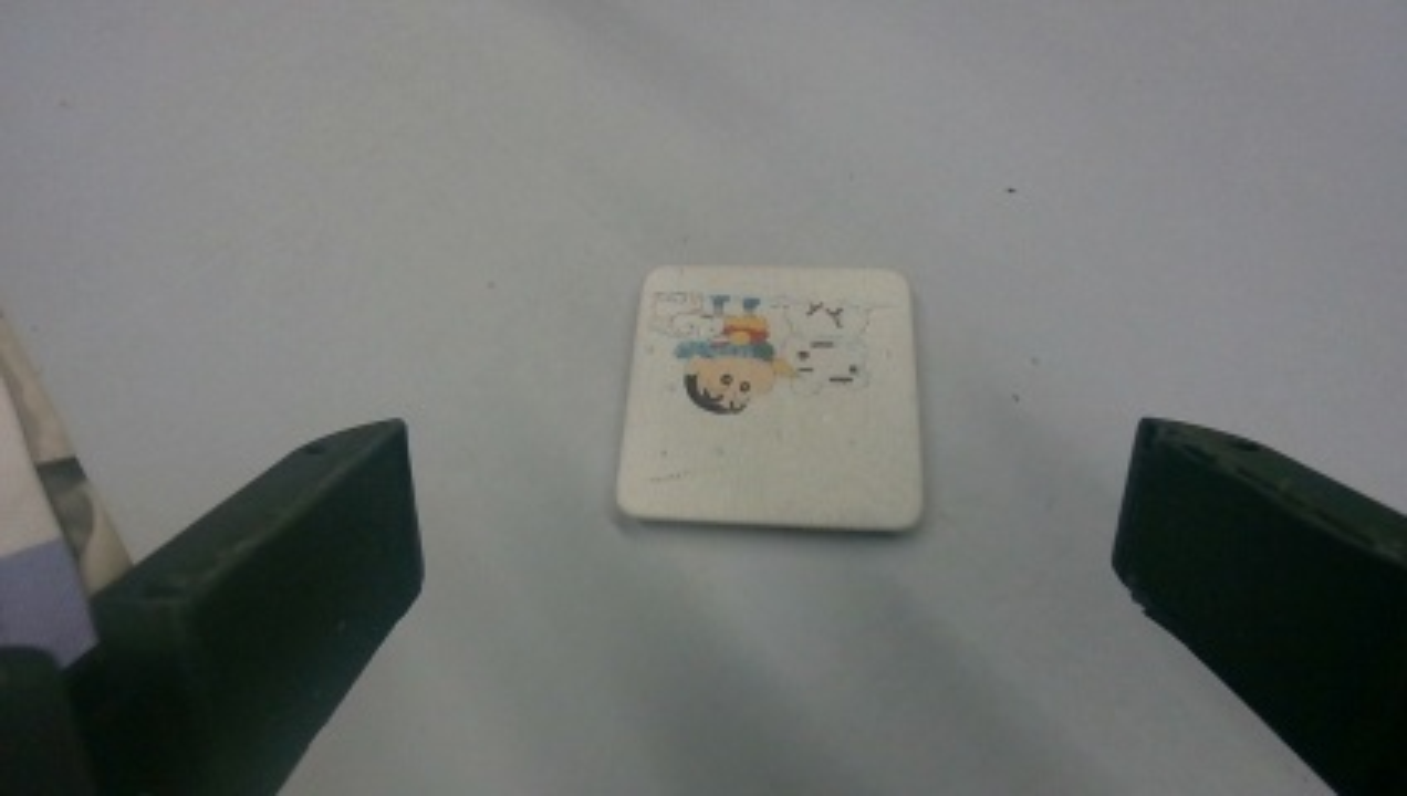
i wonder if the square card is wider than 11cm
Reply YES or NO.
NO

